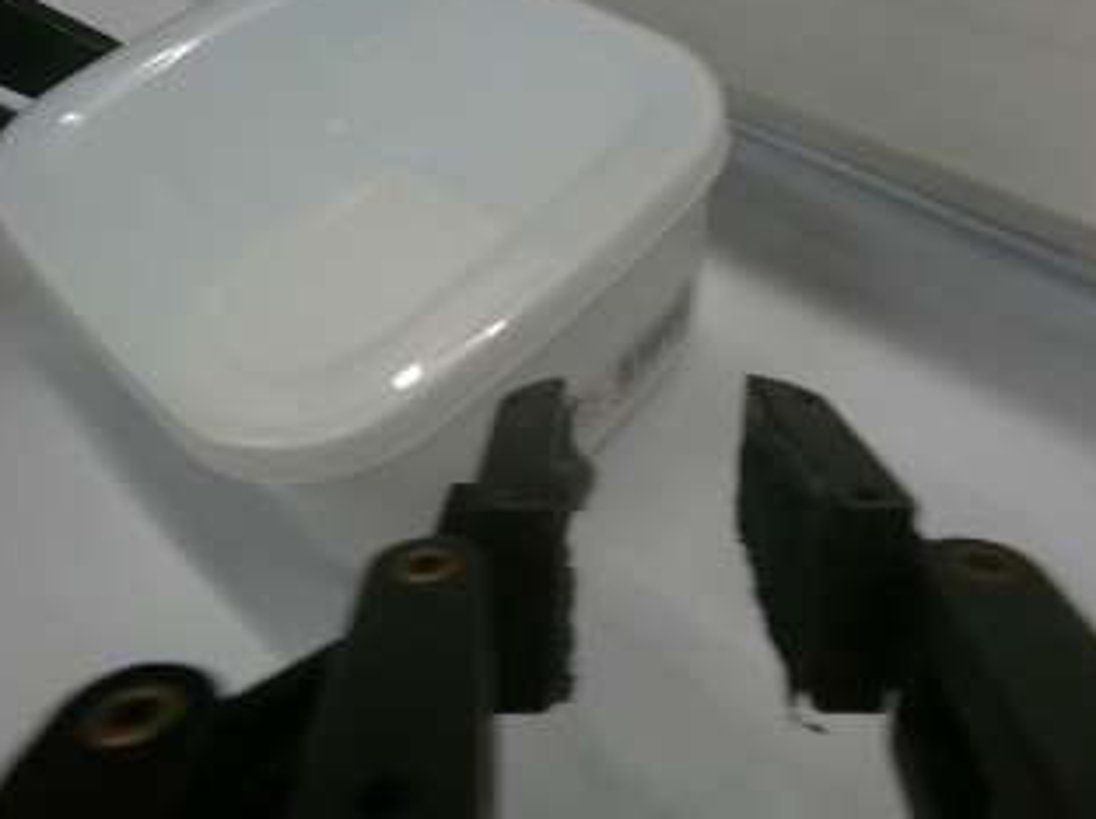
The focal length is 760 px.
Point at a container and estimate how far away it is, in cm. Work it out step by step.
Position in the image: (208, 215)
Endpoints: (148, 405), (625, 26)
Size in pixels = √((625 - 148)² + (405 - 26)²) = 609 px
True size ≈ 11.2 cm
Distance = focal length · true size / size in pixels = 760 · 11.2 / 609 = 14.0 cm
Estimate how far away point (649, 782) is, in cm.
13.7
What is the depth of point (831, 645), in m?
0.077
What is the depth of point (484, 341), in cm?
11.7
